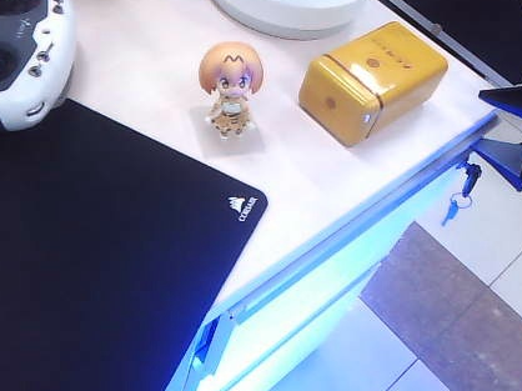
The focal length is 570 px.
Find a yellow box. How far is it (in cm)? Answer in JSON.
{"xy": [360, 86], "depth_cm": 53.5}
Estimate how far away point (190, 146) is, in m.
0.528
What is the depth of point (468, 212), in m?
1.555
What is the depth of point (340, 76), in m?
0.540
